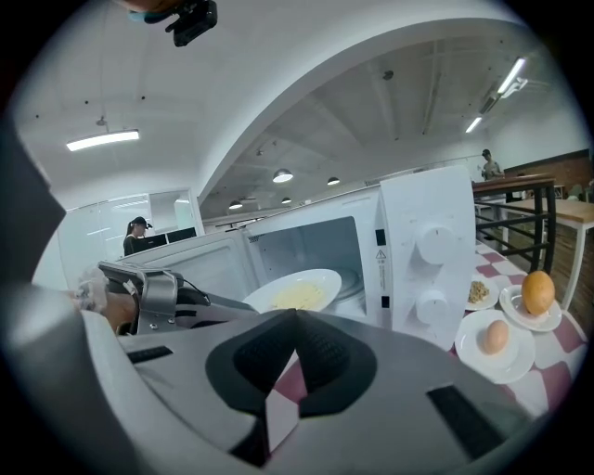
point (174, 289) distance to camera = 3.6 in
point (188, 142) distance to camera = 93.4 in
point (264, 165) distance to camera = 142.5 in
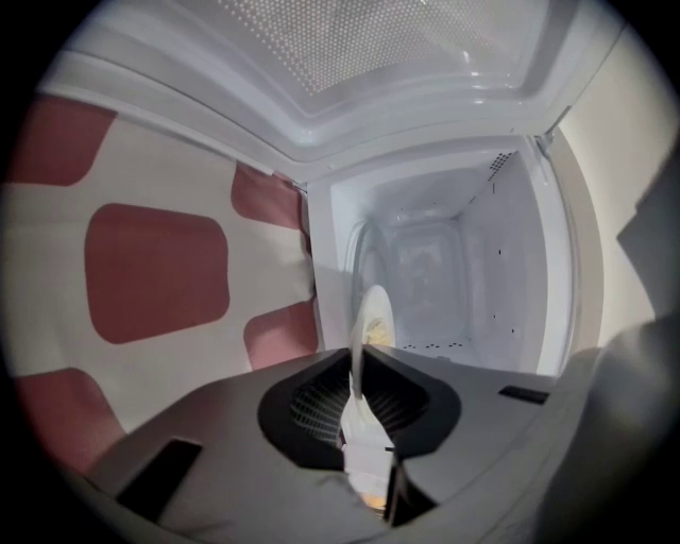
point (352, 231) distance to camera = 6.6 in
point (275, 232) distance to camera = 5.2 in
point (255, 130) distance to camera = 2.6 in
